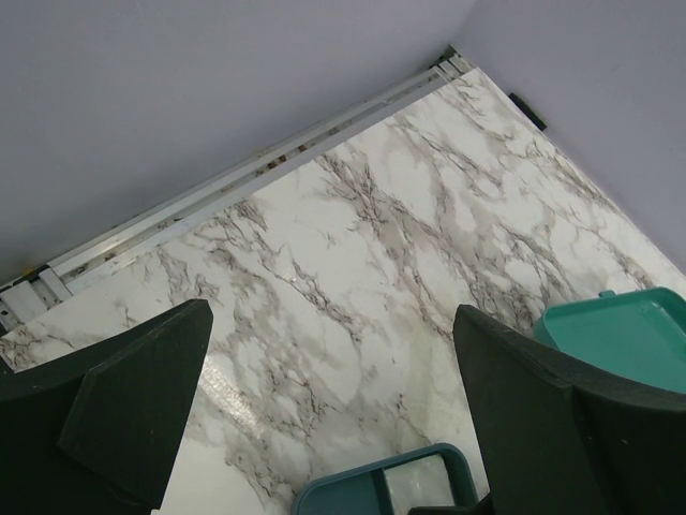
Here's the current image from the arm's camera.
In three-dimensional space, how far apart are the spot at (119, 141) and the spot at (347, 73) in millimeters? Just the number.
287

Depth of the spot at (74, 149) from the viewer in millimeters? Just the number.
299

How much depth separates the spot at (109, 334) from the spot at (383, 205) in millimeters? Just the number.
150

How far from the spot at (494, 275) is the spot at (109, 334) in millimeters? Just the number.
402

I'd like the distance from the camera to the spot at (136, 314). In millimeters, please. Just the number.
344

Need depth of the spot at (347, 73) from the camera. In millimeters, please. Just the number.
505

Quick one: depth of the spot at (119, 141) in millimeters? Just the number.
324

